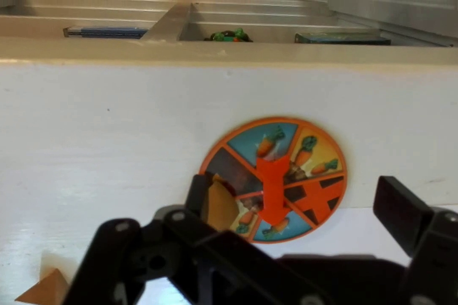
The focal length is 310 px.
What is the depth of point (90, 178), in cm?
18.6
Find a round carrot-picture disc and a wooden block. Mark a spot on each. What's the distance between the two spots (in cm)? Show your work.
Round carrot-picture disc: pixel (314, 195), depth ≈ 20.8 cm
Wooden block: pixel (221, 205), depth ≈ 19.0 cm
Gap in the image plane ≈ 6.2 cm
Depth gap = 20.8 − 19.0 = 1.8 cm
Straight-line distance = √(gap in the image plane² + depth gap²) = √(6.2² + 1.8²) = 6.5 cm
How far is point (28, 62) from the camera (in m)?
0.153
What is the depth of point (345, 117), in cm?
18.4
